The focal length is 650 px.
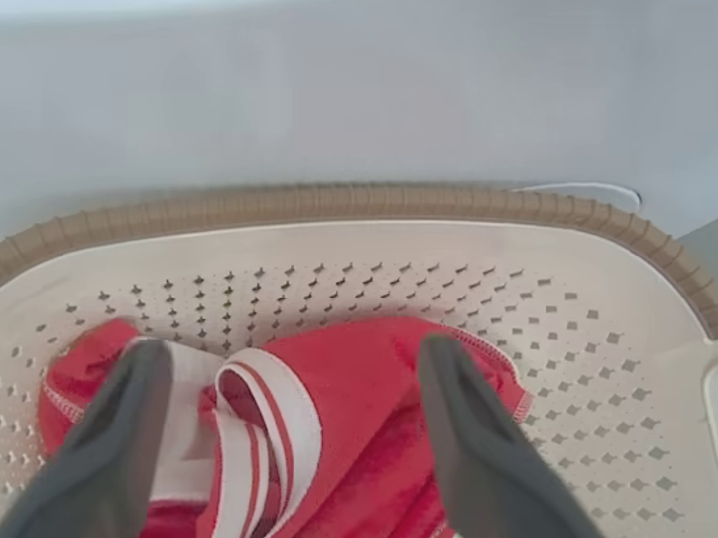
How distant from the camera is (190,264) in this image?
23.5 cm

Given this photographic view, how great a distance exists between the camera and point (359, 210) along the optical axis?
0.234 meters

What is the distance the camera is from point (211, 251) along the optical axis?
232 millimetres

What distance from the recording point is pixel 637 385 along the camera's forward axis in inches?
9.91

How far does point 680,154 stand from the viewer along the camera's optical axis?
254mm

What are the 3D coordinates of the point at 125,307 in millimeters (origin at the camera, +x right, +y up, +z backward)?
(-90, -16, -238)

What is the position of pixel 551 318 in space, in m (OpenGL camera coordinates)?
(0.079, -0.021, -0.271)

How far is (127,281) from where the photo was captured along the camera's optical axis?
23.2 centimetres

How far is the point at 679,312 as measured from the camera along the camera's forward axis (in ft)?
0.752

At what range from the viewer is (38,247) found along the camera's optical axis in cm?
20.7

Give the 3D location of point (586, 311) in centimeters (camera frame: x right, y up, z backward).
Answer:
(8.8, -1.7, -25.8)

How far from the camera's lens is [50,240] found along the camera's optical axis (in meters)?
0.210
